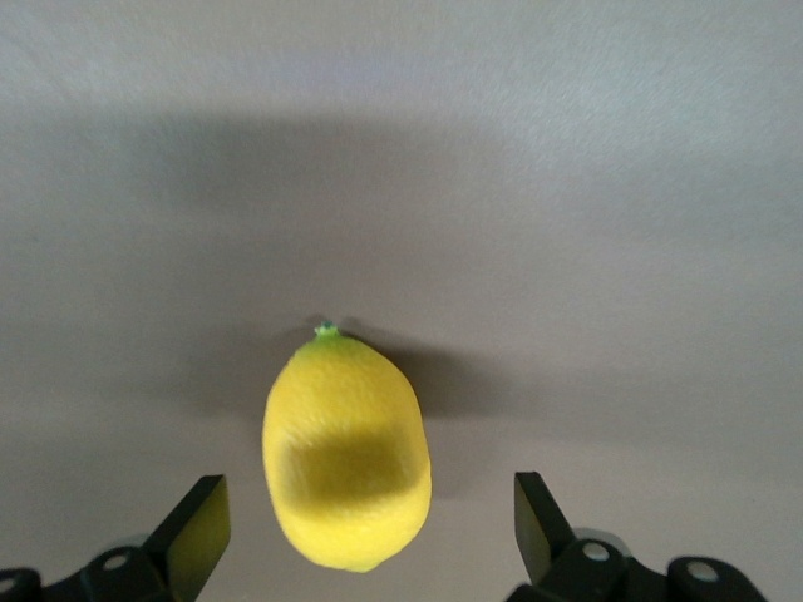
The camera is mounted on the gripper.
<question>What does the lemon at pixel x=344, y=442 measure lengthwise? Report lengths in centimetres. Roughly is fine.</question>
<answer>9</answer>
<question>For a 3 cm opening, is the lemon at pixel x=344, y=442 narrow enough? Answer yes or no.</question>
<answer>no</answer>
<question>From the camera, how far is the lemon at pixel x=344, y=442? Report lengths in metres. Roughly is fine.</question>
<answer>0.17</answer>
